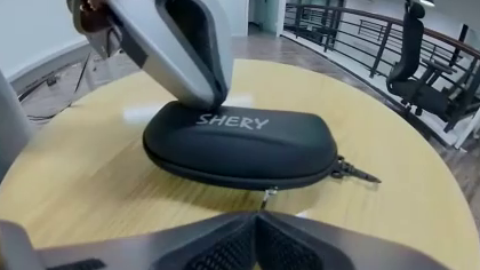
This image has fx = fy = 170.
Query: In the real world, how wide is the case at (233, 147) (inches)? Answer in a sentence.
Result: The true width of the case at (233, 147) is 2.2 inches.
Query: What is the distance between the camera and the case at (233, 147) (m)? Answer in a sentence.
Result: Along the camera's viewing axis, the case at (233, 147) is 0.108 metres out.
